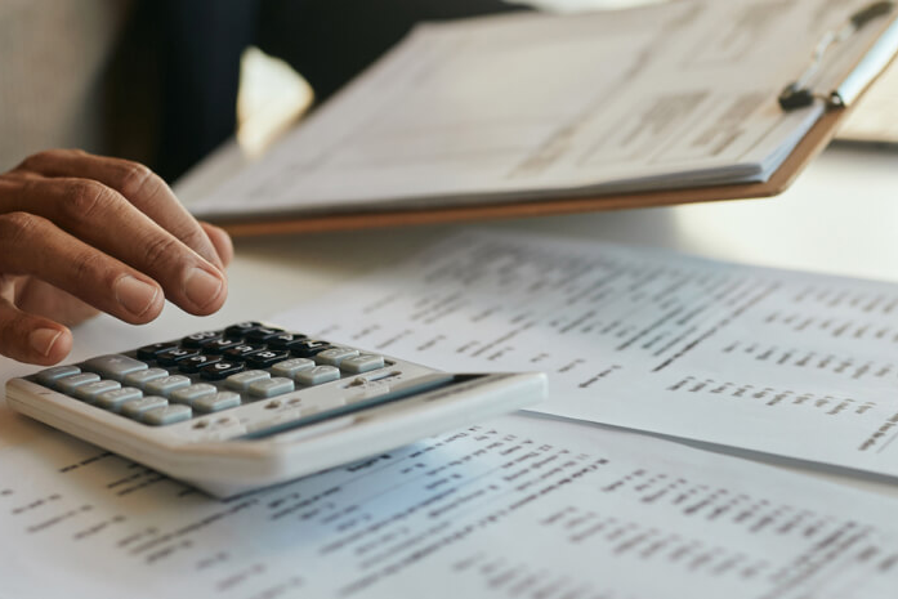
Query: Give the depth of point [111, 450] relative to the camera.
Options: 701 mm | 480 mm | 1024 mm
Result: 480 mm
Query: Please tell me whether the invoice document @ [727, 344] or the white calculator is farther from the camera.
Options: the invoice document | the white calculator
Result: the invoice document
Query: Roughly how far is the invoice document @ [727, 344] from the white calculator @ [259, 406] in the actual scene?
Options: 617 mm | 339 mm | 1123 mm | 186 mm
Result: 186 mm
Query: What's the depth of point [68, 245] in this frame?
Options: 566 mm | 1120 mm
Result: 566 mm
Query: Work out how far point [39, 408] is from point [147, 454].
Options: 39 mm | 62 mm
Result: 62 mm
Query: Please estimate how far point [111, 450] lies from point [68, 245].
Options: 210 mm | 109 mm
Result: 109 mm
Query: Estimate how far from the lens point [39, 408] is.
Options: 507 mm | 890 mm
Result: 507 mm
